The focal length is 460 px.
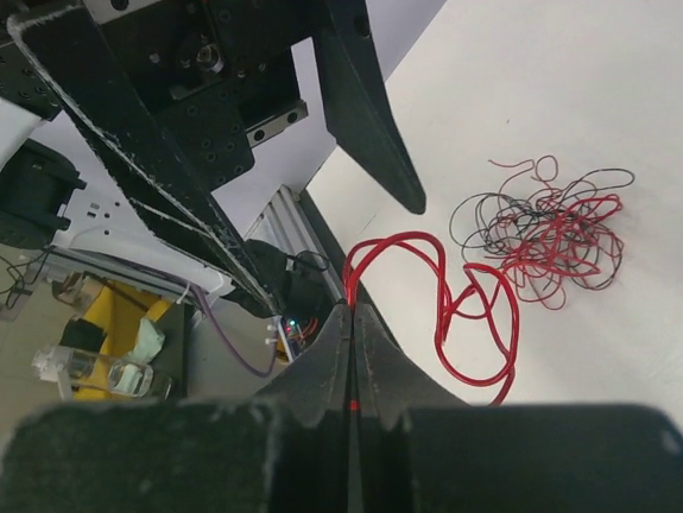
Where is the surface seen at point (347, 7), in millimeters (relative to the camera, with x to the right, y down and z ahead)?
(2, -98, 182)

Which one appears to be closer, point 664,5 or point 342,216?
point 664,5

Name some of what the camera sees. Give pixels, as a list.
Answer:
- red cable (451,311)

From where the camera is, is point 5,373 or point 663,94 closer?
point 663,94

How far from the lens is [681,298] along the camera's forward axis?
1.113 ft

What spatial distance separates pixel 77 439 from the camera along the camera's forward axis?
3.3cm

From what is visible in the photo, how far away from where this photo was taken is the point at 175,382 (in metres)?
0.877

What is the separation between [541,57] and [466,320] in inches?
12.69

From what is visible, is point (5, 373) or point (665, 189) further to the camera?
point (5, 373)

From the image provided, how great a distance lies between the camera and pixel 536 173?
18.85 inches

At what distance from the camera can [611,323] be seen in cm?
37.0

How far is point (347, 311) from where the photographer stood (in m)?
0.137

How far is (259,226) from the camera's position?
0.914 m

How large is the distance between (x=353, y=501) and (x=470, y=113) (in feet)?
1.922

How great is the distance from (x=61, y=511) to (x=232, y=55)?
18.8cm

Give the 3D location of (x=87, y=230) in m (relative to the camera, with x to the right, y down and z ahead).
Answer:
(-0.260, -0.026, 0.481)

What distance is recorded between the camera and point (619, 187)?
403 mm

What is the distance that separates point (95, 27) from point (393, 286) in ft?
1.542
